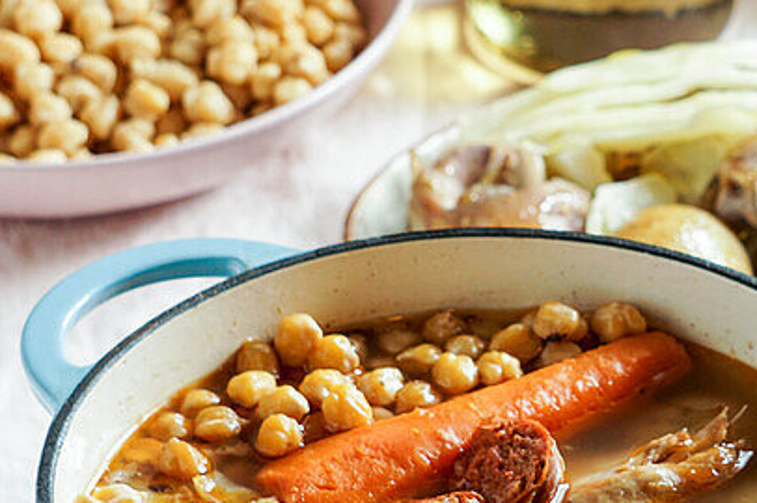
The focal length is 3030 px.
The whole carrot lies at roughly 860 mm from the camera.
